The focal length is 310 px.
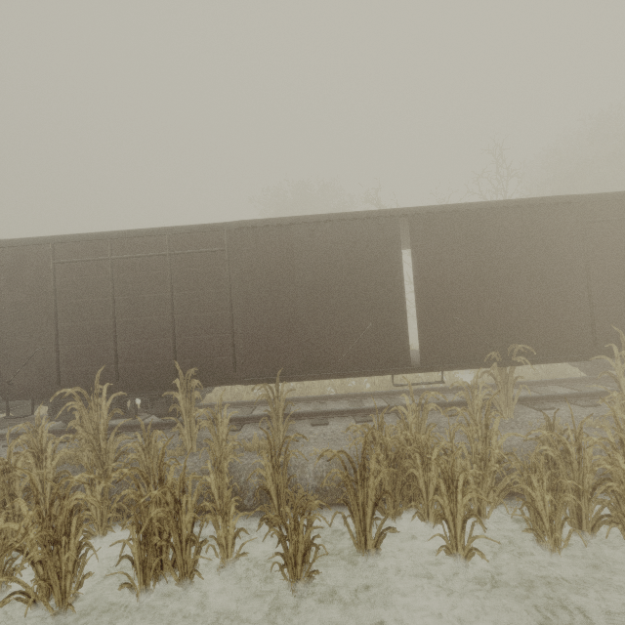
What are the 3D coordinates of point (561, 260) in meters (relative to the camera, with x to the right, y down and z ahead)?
(5.54, -1.17, 6.97)

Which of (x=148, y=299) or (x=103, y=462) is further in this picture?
(x=148, y=299)

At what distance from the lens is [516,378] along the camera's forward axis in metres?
6.81

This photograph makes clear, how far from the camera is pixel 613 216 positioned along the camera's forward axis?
6.98 meters

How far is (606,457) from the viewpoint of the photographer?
4.16m

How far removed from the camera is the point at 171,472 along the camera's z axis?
4191 mm

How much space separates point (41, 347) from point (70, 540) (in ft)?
16.3

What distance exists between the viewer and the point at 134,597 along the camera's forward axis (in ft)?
12.8

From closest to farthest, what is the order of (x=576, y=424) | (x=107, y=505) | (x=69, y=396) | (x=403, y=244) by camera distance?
1. (x=107, y=505)
2. (x=576, y=424)
3. (x=69, y=396)
4. (x=403, y=244)

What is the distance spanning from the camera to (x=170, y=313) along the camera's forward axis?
7.06 meters

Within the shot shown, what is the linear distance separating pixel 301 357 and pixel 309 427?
64.5 inches

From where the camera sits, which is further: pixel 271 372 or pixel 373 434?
pixel 271 372

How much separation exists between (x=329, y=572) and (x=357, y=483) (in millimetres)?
1319

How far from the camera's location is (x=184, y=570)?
4000 millimetres

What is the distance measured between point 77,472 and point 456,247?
9.09 meters

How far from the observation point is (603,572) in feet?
13.0

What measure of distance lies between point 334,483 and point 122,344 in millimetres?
5437

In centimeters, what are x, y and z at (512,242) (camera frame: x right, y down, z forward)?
(445, -156, 697)

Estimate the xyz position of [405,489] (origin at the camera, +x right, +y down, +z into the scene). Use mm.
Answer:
(1503, 2856, 5035)

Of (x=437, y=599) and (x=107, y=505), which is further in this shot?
(x=107, y=505)

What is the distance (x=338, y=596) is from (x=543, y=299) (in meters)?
6.86

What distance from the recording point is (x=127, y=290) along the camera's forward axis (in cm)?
709

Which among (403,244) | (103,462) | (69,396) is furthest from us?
(403,244)
